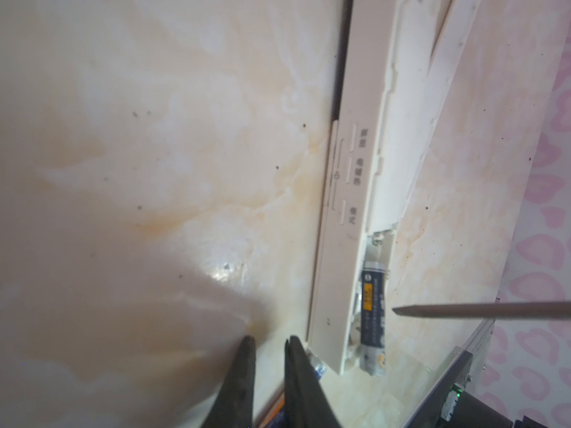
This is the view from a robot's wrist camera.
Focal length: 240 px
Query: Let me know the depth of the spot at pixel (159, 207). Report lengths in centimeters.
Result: Its depth is about 6.4 cm.
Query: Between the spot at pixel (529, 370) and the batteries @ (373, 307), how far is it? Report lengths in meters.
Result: Looks like 0.665 m.
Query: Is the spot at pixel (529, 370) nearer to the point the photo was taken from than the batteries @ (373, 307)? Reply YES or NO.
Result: NO
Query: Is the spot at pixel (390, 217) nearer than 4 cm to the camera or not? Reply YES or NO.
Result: NO
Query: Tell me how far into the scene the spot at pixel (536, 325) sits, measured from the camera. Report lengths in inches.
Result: Roughly 20.0 in from the viewpoint.
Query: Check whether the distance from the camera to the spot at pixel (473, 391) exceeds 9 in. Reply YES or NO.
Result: YES
